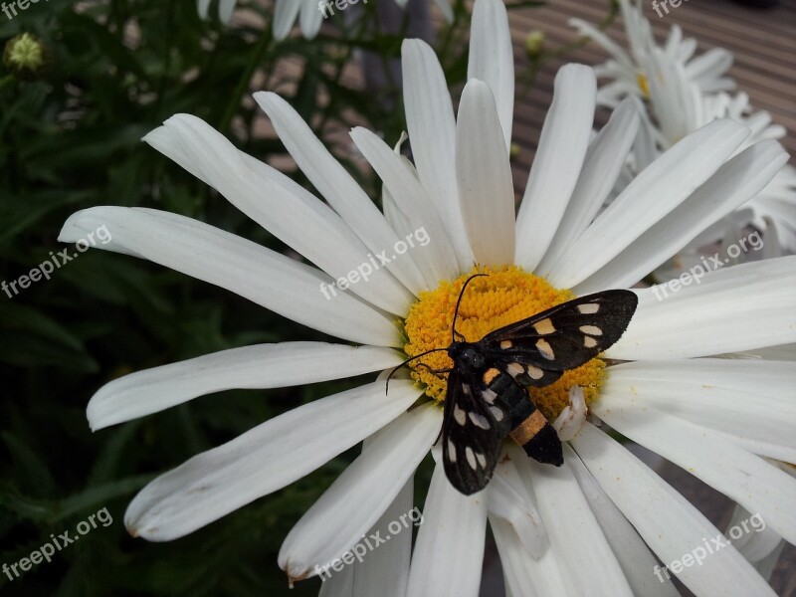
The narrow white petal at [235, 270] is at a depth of 117 mm.
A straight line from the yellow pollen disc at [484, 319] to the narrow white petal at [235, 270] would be 29 mm long.
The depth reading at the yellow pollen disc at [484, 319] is 130 mm.
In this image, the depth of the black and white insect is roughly 116 mm.
